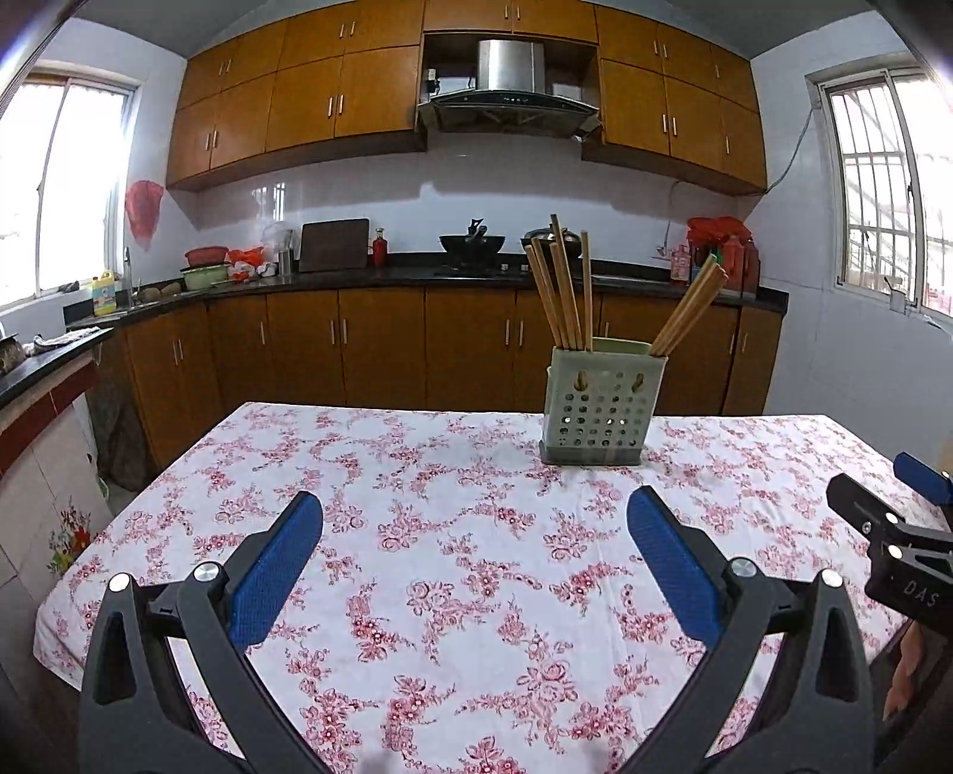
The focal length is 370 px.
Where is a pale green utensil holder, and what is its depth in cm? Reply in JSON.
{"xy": [600, 393], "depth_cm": 39.6}
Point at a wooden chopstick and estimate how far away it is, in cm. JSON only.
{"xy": [541, 278], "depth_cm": 34.2}
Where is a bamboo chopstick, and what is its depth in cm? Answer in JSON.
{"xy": [537, 246], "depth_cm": 33.0}
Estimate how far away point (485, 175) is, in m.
1.821
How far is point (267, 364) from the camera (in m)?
1.581
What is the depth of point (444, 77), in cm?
158.1
